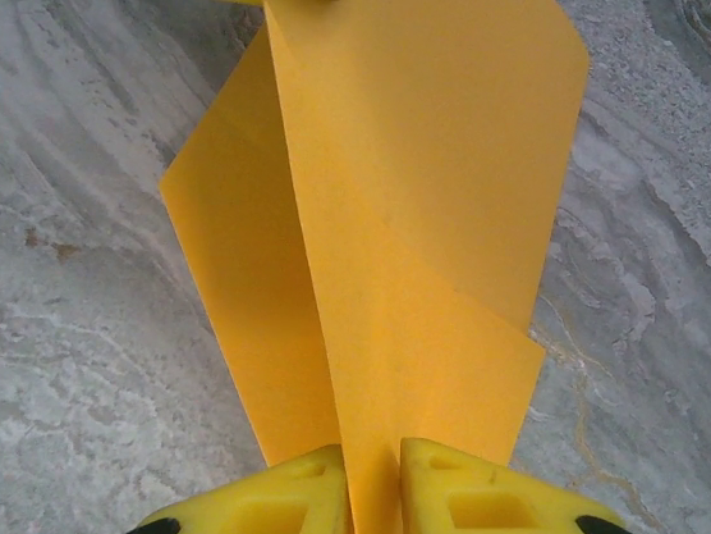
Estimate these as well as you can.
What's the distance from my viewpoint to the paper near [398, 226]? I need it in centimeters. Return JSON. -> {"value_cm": 11.7}
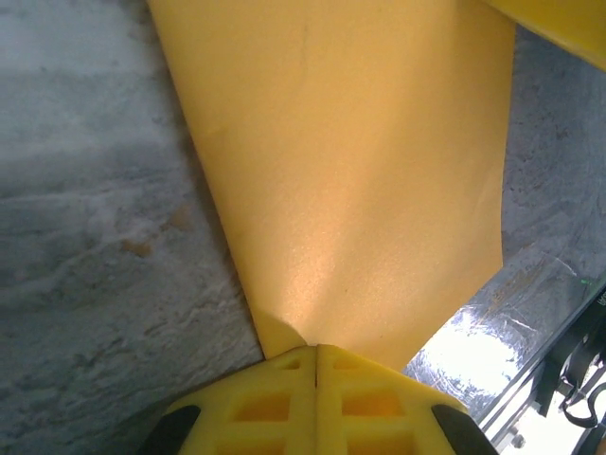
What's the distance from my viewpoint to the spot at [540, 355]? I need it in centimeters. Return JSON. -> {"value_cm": 24.3}
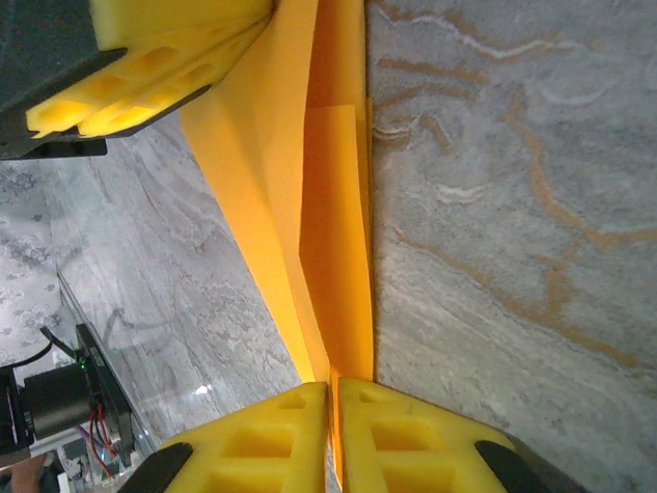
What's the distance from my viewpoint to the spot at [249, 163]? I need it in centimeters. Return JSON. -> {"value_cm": 11.5}
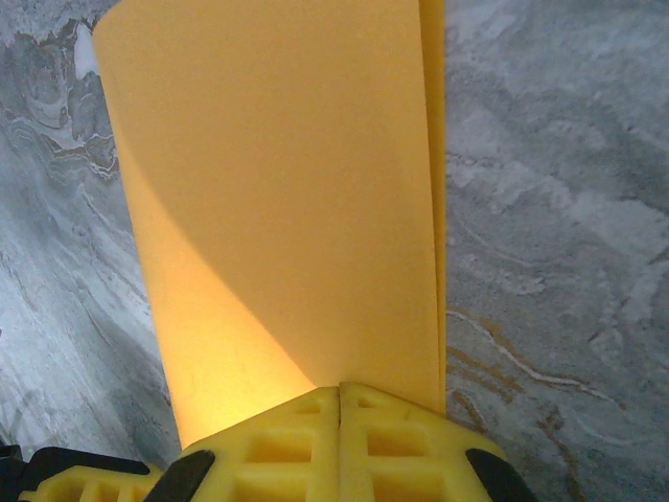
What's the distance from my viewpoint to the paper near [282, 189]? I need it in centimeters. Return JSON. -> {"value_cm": 9.2}
